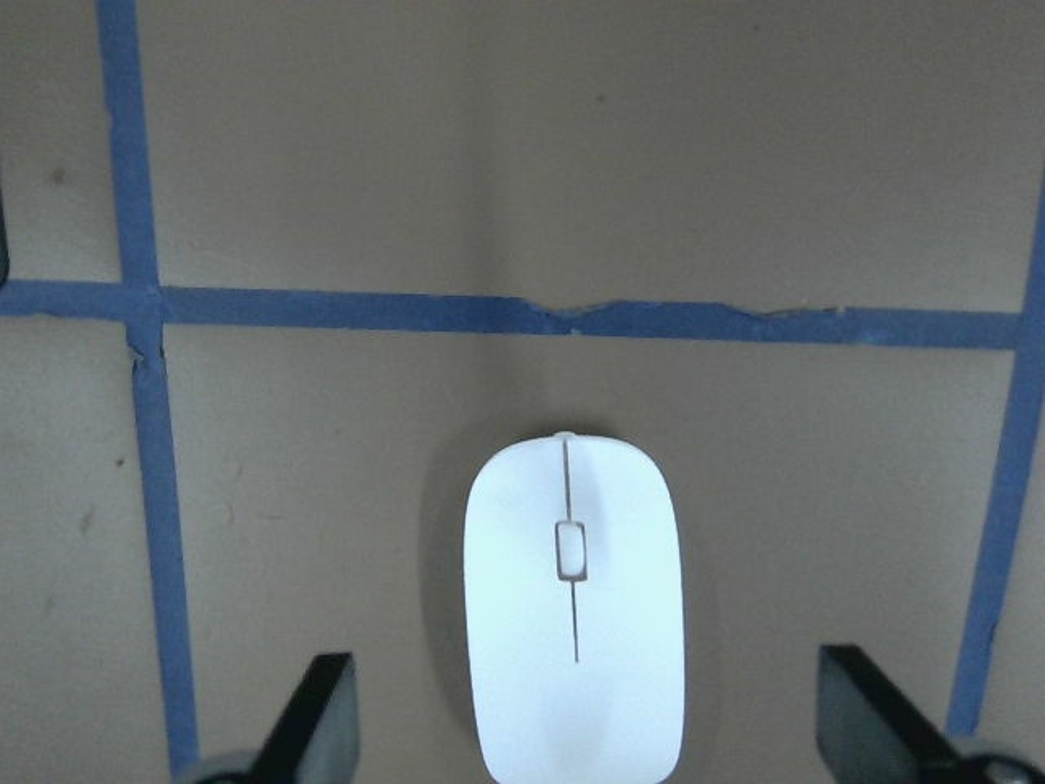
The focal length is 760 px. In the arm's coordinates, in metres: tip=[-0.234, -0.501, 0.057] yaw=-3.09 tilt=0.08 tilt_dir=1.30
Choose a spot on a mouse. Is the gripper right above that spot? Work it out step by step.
Mouse: at (572, 605)
Where the gripper would land: (575, 588)
Gap right in the picture ≈ -0.001 m
Gap up in the picture ≈ -0.005 m
Picture right, in the arm's axes = (cos(yaw), sin(yaw)) = (cos(-3.09), sin(-3.09)) = (-0.999, -0.052)
Picture up, in the arm's axes = (-sin(yaw), cos(yaw)) = (0.052, -0.999)
Move = gap right × picture right + gap up × picture up = -0.001 × (-0.999, -0.052) + (-0.005) × (0.052, -0.999) = (0.001, 0.005) m
Target = tip + move = (-0.234, -0.501) + (0.001, 0.005) = (-0.233, -0.496) m
Length of the move = √(0.001² + 0.005²) = 0.005 m
Lined up (within 0.02 m)? 0.005 < 0.02, so yes
